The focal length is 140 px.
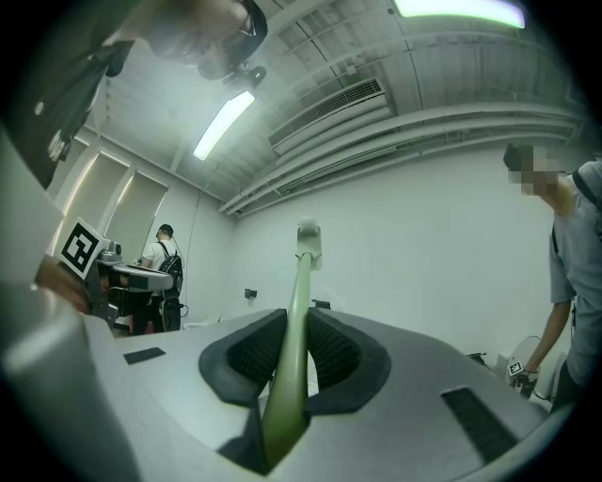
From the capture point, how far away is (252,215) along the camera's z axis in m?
2.748

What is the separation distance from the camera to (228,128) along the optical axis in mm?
1159

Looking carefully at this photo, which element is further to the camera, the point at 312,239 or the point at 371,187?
the point at 371,187

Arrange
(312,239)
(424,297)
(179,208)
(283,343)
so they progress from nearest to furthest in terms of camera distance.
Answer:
1. (283,343)
2. (312,239)
3. (424,297)
4. (179,208)

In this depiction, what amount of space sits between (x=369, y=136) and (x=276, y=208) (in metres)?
1.694

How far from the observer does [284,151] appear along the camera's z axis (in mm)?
1539

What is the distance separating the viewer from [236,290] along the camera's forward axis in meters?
2.301

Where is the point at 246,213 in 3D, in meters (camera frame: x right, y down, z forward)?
(-1.087, -0.504, 2.791)

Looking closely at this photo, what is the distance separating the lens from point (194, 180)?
2.179m

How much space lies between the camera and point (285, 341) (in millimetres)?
91

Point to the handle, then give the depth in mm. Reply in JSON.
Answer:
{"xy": [298, 281], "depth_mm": 135}

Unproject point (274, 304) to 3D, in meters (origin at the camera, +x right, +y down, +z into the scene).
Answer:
(-0.329, 0.862, 1.711)

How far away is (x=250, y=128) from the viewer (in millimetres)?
1439

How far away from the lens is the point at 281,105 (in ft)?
3.875

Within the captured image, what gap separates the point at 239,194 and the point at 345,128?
1.826 metres

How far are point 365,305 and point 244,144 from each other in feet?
7.795

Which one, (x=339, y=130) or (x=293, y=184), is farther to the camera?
(x=293, y=184)

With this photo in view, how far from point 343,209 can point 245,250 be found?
6.010 feet
